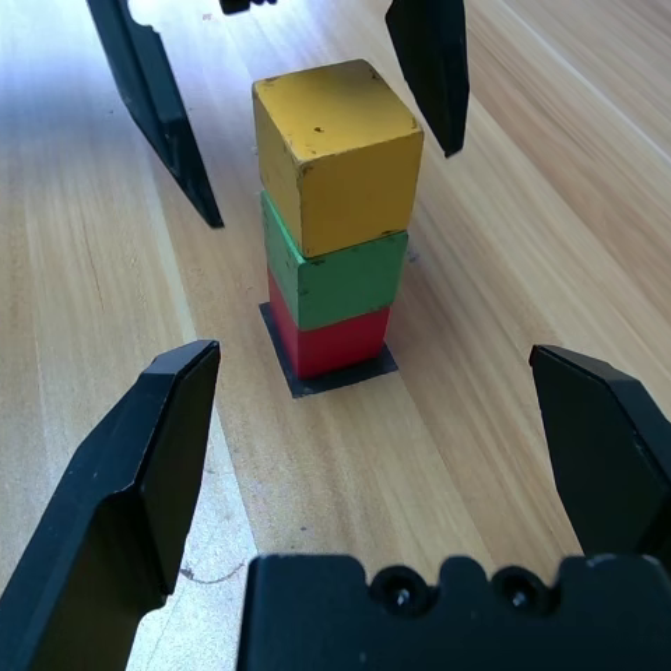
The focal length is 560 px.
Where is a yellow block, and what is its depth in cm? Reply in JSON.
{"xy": [338, 139], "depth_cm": 15.0}
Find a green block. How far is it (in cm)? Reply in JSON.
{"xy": [347, 283], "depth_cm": 19.3}
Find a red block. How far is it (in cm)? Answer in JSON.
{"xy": [323, 350], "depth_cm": 22.7}
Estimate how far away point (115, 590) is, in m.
0.079
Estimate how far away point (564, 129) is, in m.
0.354
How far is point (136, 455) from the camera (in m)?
0.084
